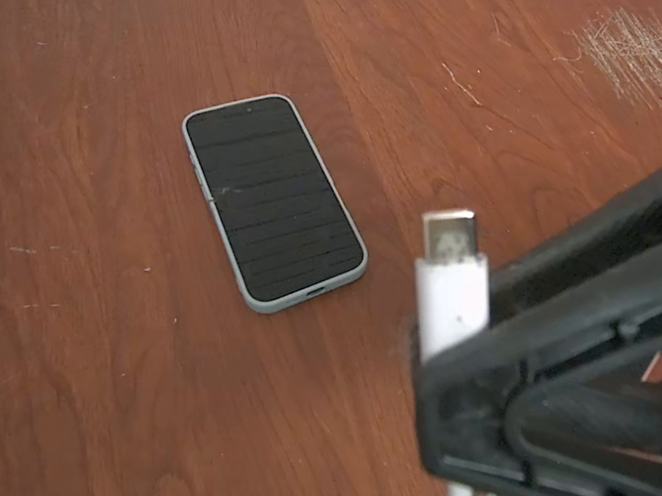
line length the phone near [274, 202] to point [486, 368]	0.29 m
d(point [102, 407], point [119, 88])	0.21 m
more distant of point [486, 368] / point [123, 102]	point [123, 102]
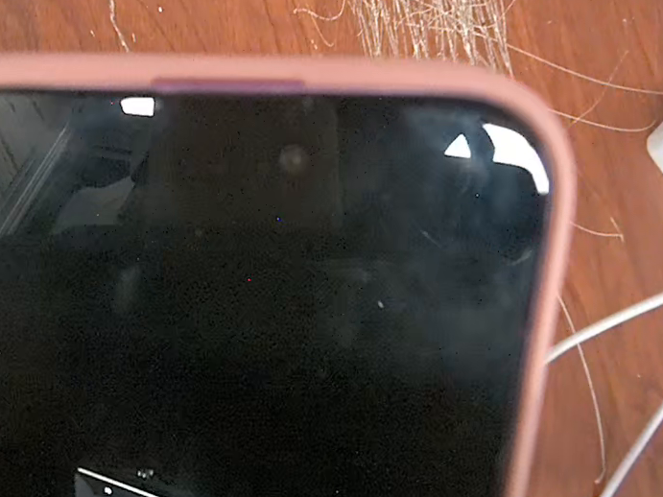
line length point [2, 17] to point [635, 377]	0.39 m
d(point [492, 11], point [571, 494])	0.27 m
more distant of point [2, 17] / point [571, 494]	point [571, 494]
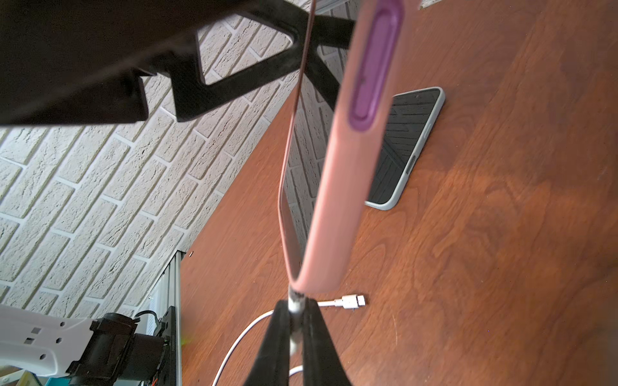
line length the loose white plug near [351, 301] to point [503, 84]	0.25 m
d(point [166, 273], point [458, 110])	0.78 m
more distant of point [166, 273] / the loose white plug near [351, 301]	point [166, 273]
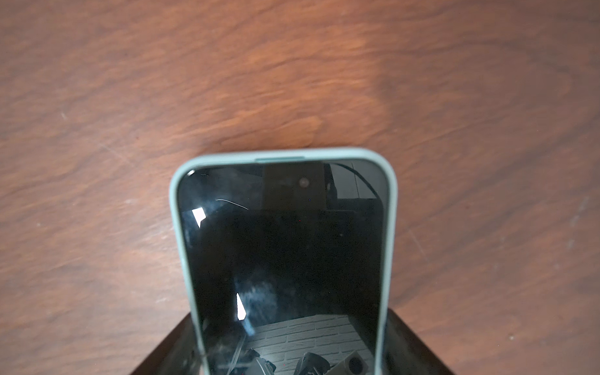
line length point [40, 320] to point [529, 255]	0.22 m
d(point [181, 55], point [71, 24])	0.03 m
